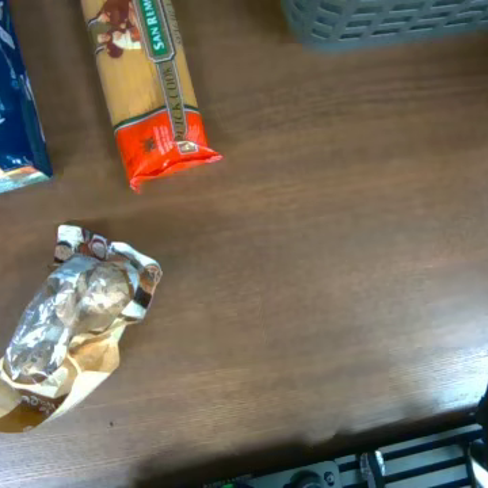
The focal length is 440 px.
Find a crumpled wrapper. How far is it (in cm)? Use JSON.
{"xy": [76, 319], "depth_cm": 36.3}
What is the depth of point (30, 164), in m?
0.37
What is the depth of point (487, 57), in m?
0.47
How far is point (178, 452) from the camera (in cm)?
41.0
